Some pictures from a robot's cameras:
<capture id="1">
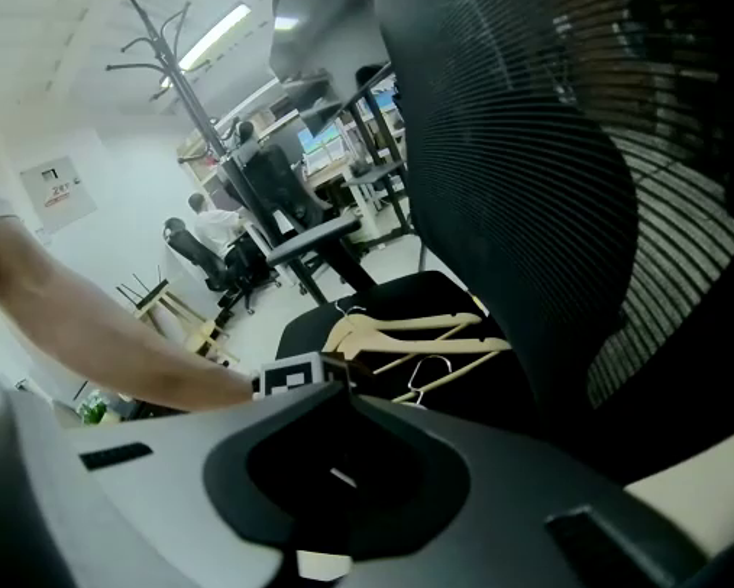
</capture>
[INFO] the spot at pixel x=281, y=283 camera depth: 206.9 cm
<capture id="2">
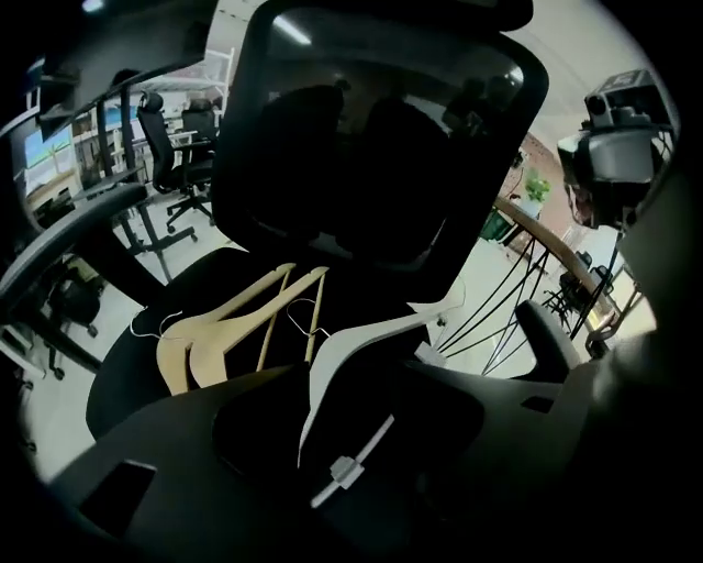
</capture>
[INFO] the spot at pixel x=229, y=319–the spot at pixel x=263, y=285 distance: 9.3 cm
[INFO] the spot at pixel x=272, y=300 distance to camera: 26.3 cm
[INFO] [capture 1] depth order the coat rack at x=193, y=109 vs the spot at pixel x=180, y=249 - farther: The spot at pixel x=180, y=249
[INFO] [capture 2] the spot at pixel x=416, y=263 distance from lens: 29.6 cm
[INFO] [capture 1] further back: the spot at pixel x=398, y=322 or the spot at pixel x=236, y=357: The spot at pixel x=236, y=357
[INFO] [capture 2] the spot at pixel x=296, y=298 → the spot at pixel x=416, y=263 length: 23.0 cm
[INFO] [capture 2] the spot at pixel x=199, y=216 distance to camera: 115.7 cm
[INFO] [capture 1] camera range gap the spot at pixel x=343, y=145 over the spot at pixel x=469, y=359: 121.2 cm
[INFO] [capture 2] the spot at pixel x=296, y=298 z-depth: 28.9 cm
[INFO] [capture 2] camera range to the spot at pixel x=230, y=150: 19.7 cm
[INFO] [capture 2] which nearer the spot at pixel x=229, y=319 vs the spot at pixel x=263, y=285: The spot at pixel x=229, y=319
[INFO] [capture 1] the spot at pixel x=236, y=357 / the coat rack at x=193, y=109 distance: 153.5 cm
